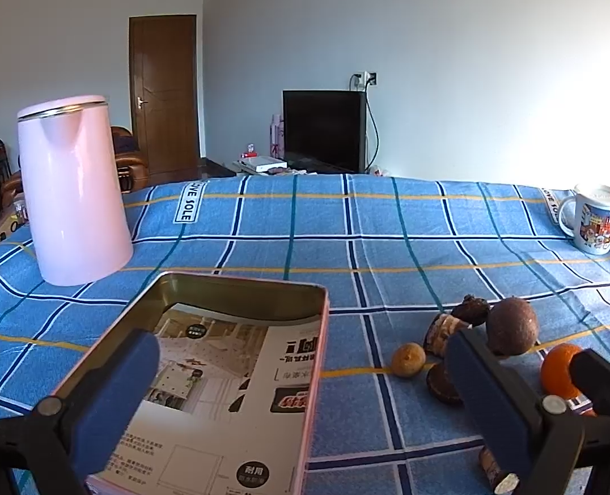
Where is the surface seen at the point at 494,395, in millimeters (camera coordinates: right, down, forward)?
(48, 38, 74)

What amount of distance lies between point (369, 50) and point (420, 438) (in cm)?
189.9

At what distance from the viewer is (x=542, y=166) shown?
1.073m

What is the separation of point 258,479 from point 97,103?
394mm

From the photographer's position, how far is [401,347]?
24.5 centimetres

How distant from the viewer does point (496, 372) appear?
3.08 inches

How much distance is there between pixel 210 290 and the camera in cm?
29.7

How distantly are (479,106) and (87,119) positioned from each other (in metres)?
1.414

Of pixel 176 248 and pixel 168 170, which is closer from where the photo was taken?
pixel 176 248

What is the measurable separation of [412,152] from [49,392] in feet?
5.554

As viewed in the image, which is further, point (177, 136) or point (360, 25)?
point (177, 136)

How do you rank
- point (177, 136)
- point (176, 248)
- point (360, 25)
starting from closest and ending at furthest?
point (176, 248), point (360, 25), point (177, 136)

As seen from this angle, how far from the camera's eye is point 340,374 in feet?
0.812

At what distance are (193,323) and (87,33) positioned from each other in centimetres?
436.1

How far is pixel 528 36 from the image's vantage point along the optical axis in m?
0.928

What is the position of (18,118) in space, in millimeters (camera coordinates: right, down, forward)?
(-325, -143, 272)

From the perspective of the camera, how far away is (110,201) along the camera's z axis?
368 millimetres

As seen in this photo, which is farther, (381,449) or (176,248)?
(176,248)

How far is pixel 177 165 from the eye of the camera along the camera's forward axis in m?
4.233

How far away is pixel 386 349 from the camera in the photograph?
26.9 cm

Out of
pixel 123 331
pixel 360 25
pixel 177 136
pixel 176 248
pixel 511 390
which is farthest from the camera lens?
pixel 177 136

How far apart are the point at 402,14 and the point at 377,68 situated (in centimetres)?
34.0

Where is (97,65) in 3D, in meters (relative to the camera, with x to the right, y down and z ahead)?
(-2.433, -2.104, 3.117)
